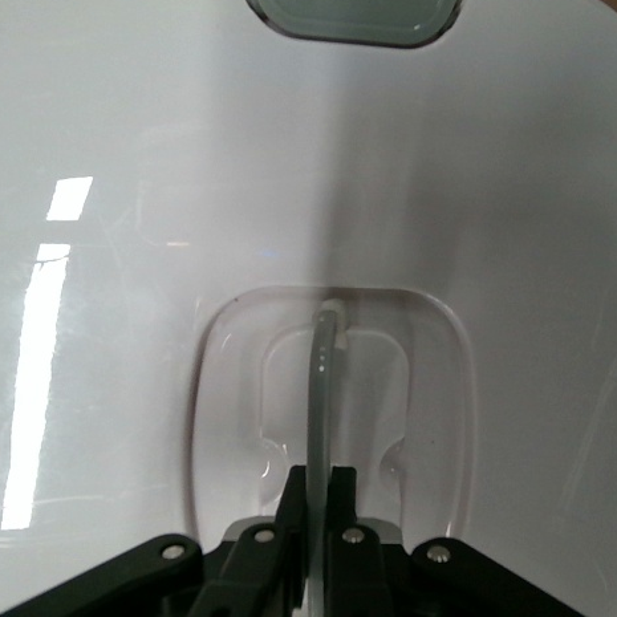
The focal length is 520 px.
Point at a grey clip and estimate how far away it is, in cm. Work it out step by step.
Position in the image: (357, 7)
Opposite edges: (258, 13), (454, 13)
Span in pixels = 454 - 258 = 196 px
True span ≈ 6.5 cm
Depth = focal length · true span / span in pixels = 520 · 6.5 / 196 = 17.2 cm
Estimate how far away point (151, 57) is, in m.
0.164
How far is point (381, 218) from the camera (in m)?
0.186
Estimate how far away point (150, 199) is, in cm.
17.8
